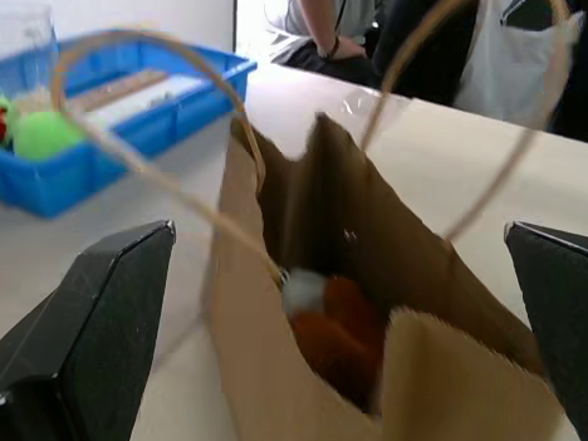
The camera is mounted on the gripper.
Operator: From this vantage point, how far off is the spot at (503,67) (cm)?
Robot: 92cm
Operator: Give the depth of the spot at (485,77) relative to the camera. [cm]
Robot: 93cm
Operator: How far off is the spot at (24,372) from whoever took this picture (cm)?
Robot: 6cm
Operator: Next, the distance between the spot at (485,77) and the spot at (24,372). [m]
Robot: 1.00m
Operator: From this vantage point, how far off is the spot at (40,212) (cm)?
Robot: 42cm
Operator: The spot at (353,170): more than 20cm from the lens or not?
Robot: yes
